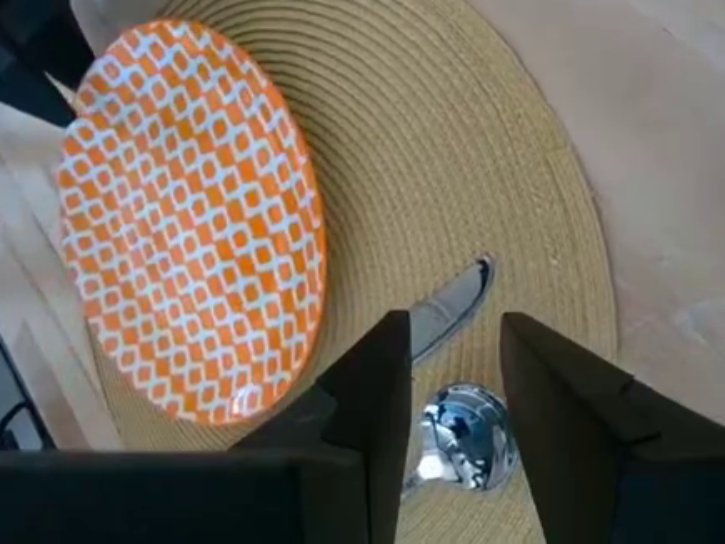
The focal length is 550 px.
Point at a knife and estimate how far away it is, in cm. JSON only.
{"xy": [444, 311], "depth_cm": 22.8}
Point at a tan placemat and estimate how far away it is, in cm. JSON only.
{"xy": [449, 166], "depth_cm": 22.2}
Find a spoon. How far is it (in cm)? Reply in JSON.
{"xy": [470, 458], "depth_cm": 20.9}
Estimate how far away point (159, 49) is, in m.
0.28
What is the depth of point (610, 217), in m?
0.19
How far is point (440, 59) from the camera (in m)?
0.22
